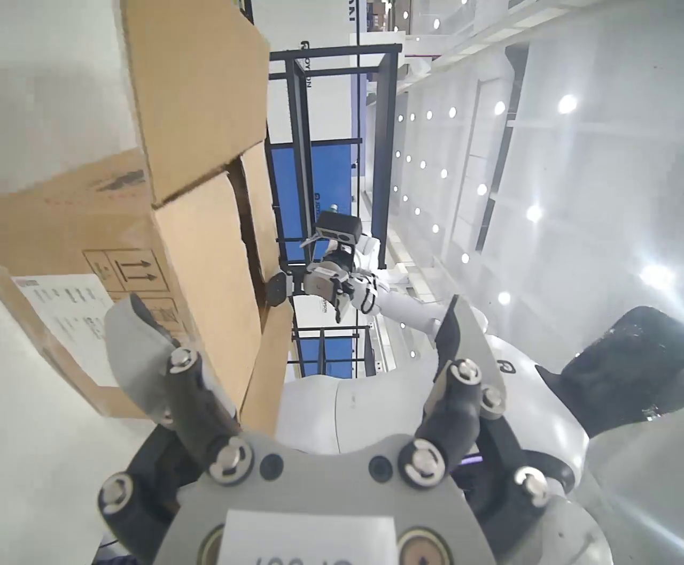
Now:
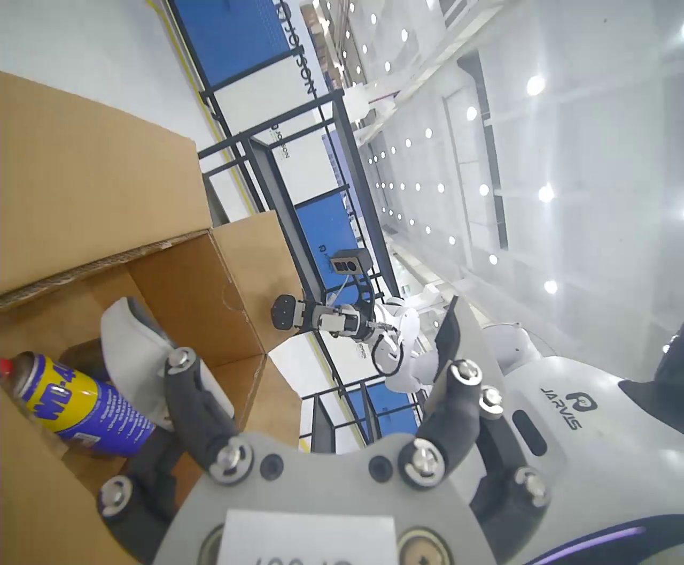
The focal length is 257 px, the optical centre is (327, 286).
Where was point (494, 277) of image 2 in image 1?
[459, 275]
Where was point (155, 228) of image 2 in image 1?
[245, 132]
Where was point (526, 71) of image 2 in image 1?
[564, 87]
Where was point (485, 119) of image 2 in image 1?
[509, 119]
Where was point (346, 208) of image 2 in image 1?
[351, 162]
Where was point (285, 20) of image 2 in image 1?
out of view
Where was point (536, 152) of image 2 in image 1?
[541, 170]
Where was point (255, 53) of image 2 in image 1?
out of view
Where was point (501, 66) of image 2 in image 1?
[544, 71]
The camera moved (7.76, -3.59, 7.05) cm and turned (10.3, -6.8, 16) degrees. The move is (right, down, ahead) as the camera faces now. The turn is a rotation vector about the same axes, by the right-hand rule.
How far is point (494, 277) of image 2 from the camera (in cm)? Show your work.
In image 1: (459, 275)
Lens distortion: small
Without the rotation = (459, 275) rotated by (-10.3, 6.8, -16) degrees = (497, 279)
Disparity in x = 497 − 494 = 3 px, too small to triangulate
Depth by eye ≈ 525.0 cm
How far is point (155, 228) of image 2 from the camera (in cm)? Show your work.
In image 1: (245, 132)
Lens distortion: small
Without the rotation = (245, 132) rotated by (-10.3, 6.8, -16) degrees = (253, 214)
Disparity in x = 253 − 155 = 98 px
Pixels from centre = 253 − 327 = -74 px
Depth = (focal length × move right − pixels from centre × move ahead) ÷ disparity = (257 × 7.76 − (-74) × 7.05) ÷ 98 = (1994.32 − (-521.7)) ÷ 98 = 2516.02 ÷ 98 = 25.7 cm
